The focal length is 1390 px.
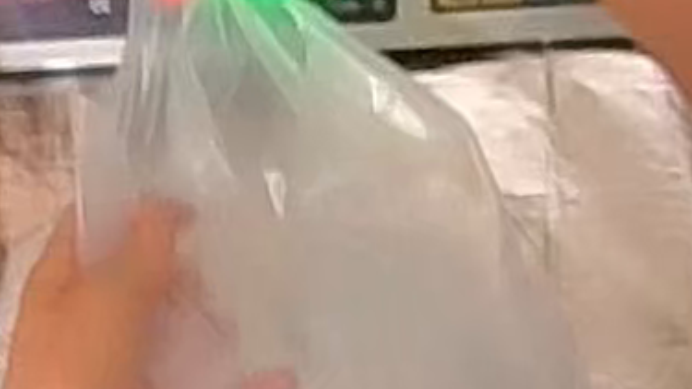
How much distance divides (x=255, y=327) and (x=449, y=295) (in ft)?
0.262

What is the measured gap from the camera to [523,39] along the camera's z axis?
0.585m

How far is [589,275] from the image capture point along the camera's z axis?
585mm

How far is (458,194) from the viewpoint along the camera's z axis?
0.464 meters

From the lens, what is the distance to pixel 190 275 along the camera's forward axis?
1.545ft

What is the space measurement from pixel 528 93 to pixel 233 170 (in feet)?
0.531

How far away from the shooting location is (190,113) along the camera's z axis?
50.2 cm

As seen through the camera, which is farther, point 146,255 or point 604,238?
point 604,238

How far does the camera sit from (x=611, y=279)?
58.6cm

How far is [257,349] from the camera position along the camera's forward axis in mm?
492

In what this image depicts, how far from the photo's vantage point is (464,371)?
1.481 ft

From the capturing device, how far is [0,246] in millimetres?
557

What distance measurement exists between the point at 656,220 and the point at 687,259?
21 millimetres

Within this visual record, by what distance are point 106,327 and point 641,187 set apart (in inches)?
10.41

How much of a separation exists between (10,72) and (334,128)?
0.172m

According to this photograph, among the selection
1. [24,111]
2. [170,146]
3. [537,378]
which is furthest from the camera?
[24,111]

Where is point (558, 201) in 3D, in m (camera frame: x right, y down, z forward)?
(0.088, 0.003, 0.592)

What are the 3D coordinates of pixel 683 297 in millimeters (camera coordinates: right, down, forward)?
(140, 43, 592)

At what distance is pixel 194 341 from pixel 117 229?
0.046 m

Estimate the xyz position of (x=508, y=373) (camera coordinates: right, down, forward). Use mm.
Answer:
(51, 57, 445)

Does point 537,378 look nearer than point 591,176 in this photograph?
Yes

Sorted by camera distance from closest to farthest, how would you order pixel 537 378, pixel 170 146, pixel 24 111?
1. pixel 537 378
2. pixel 170 146
3. pixel 24 111

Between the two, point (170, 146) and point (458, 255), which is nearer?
point (458, 255)
